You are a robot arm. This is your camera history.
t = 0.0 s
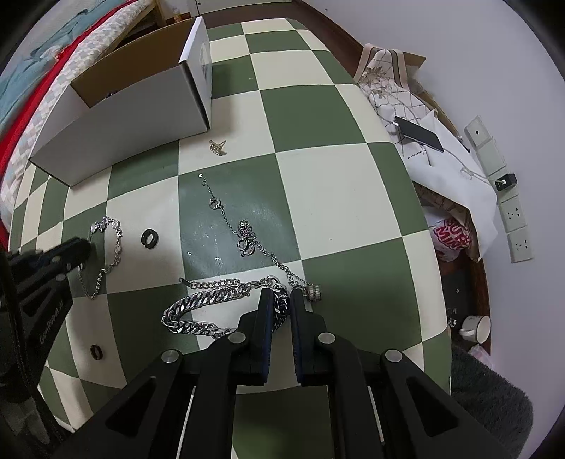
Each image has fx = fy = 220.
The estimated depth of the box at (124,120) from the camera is 113 millimetres.
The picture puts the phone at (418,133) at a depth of 448 millimetres.
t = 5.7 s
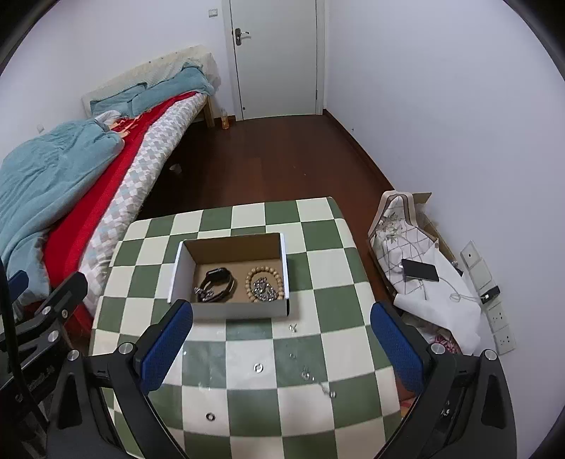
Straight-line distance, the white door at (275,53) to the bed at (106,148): 1799 millimetres.
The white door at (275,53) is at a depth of 1518 millimetres.
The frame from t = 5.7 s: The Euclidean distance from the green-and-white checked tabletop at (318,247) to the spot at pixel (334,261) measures 44 millimetres.
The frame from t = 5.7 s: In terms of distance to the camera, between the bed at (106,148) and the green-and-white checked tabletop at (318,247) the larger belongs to the bed.
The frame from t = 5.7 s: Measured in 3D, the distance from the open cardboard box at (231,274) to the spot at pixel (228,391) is 212 millimetres.
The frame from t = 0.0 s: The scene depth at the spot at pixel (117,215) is 142 millimetres.
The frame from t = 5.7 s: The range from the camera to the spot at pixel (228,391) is 266 millimetres.
